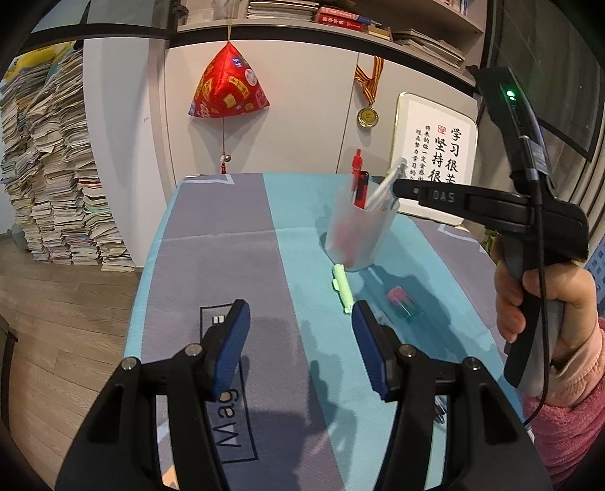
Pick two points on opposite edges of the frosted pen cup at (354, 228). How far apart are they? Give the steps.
Real size: about 6.9 cm
Edge pixels: (329, 221), (384, 238)
Size in pixels = sqrt((384 - 329)^2 + (238 - 221)^2) = 58 px
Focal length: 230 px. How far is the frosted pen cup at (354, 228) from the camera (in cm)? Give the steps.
Distance = focal length * real size / size in pixels = 230 * 6.9 / 58 = 27.4 cm
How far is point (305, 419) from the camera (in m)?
0.16
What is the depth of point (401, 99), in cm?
34.4
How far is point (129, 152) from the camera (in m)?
0.47
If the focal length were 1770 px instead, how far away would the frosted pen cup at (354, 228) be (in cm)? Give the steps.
Distance = focal length * real size / size in pixels = 1770 * 6.9 / 58 = 210.6 cm
